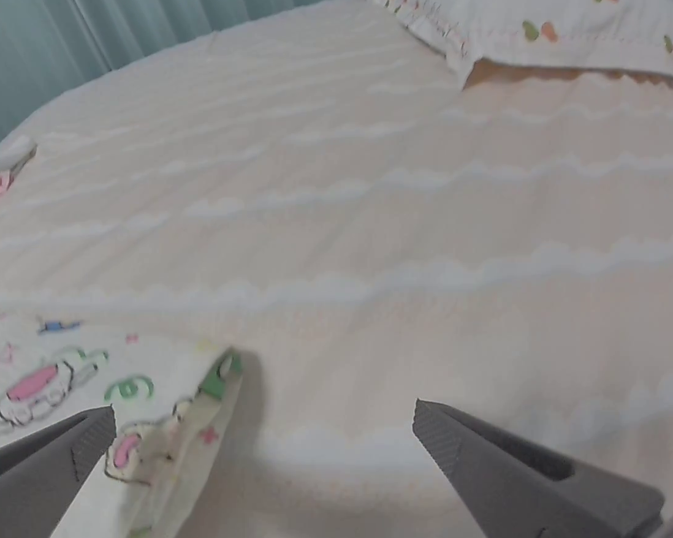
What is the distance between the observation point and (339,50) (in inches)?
16.37

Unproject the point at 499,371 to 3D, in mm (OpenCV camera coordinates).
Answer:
(70, 42, 129)

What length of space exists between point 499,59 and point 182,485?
389mm

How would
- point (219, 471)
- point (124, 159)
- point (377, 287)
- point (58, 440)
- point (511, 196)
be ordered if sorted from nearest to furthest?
1. point (58, 440)
2. point (219, 471)
3. point (377, 287)
4. point (511, 196)
5. point (124, 159)

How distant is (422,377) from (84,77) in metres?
1.943

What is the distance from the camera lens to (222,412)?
0.118 metres

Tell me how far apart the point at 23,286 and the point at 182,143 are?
0.223 metres

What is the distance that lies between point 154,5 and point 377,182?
5.053 feet

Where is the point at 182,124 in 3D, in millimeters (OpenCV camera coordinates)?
(-186, -182, 340)

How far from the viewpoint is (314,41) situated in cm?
47.6

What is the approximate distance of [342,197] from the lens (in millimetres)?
206

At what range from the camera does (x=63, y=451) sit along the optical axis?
1.98 inches

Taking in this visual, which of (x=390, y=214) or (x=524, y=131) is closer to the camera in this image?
(x=390, y=214)

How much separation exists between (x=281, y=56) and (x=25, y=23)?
1709 mm

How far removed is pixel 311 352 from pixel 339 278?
0.042 meters

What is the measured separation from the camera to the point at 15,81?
3.337ft

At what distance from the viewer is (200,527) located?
0.324 ft

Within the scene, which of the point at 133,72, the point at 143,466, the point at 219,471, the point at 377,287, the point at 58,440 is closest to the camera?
the point at 58,440

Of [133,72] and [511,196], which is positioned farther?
[133,72]

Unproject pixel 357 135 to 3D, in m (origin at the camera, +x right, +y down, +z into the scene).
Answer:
(0.020, -0.108, 0.251)

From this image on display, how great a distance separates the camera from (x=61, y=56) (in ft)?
3.308

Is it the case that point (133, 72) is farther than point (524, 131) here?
Yes

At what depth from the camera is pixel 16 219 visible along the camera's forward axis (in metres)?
0.280
